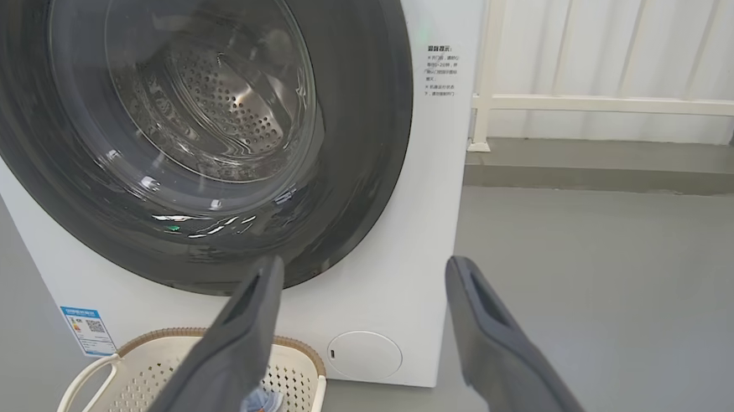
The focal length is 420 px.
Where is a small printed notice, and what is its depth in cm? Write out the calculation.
Location: (441, 60)
Edge pixels: (440, 96), (443, 45)
Apparent size = √((443 − 440)² + (96 − 45)²) = 51 px
Actual size ≈ 4.5 cm
Depth = focal length × actual size / apparent size = 420 × 4.5 / 51 = 37.1 cm
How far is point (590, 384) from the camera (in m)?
0.61
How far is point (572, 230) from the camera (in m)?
0.99
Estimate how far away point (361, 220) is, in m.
0.41
